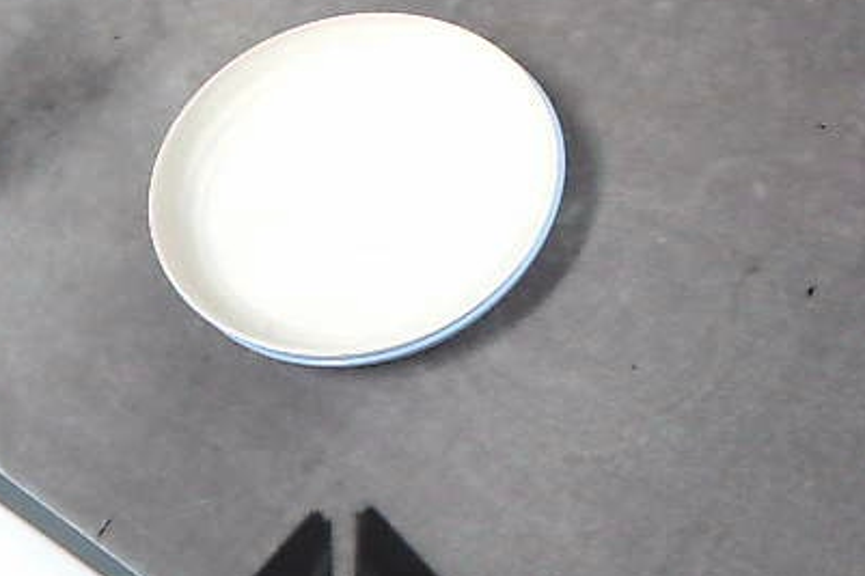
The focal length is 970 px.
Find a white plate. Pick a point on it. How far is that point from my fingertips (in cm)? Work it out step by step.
Where the fingertips would meet: pixel (346, 543), depth ≈ 12.3 cm
White plate: pixel (354, 180), depth ≈ 49.7 cm
Forward = object depth − fingertip depth = 49.7 − 12.3 = 37.4 cm
Right of the fingertips ≈ 0.7 cm
Down from the fingertips ≈ -9.6 cm
Total distance = √(forward² + right² + down²) = √(37.4² + 0.7² + (-9.6)²) = 38.6 cm
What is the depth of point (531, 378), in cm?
42.9
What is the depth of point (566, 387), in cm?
42.2
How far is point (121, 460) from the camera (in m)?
0.467
